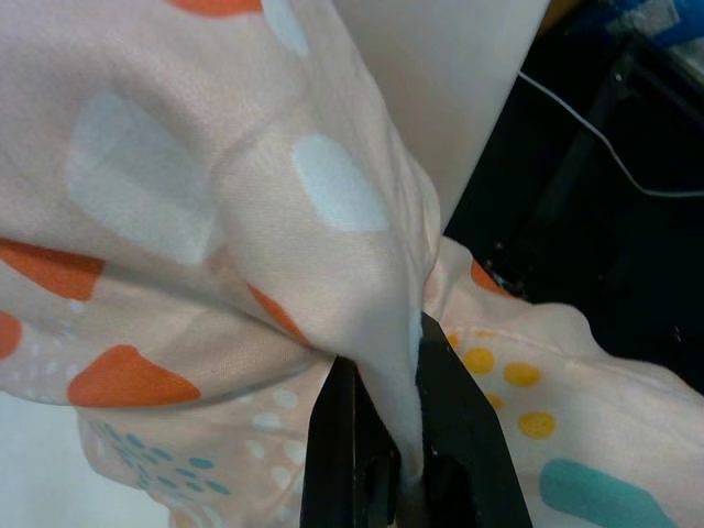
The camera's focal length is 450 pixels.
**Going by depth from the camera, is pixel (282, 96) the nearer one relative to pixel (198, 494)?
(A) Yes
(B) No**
(A)

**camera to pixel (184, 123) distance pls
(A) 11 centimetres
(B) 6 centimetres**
(B)

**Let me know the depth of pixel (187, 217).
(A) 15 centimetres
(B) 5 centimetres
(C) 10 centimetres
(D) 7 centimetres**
(D)

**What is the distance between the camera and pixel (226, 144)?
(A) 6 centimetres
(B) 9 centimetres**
(A)

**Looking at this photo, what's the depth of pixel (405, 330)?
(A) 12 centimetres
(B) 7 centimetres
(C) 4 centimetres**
(B)

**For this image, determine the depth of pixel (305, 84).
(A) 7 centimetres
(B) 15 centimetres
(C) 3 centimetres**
(A)

